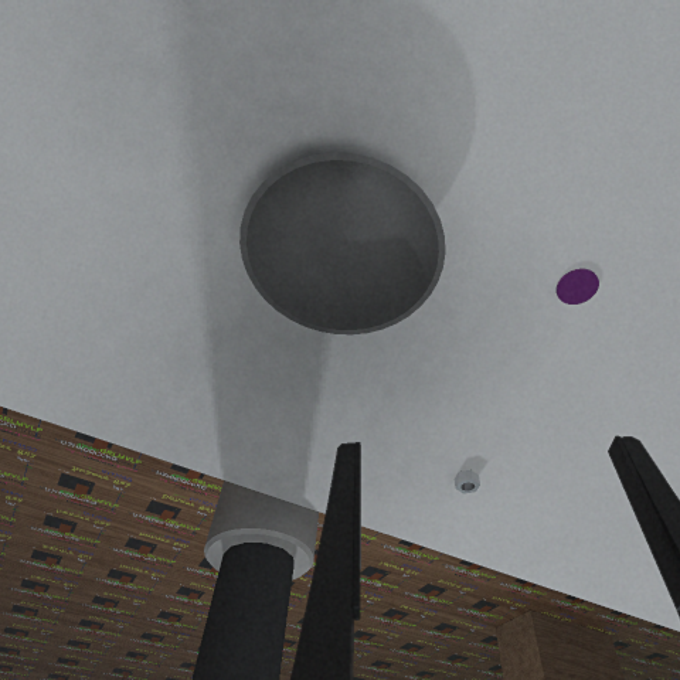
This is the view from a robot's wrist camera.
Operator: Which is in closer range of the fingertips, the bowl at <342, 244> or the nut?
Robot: It's the bowl.
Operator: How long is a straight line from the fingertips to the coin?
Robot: Looks like 0.16 m.
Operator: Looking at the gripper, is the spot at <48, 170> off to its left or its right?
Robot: From what I can see, left.
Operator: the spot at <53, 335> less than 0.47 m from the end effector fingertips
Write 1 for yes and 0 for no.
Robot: 1
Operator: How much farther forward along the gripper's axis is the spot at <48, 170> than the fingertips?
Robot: Close to 0.14 m.
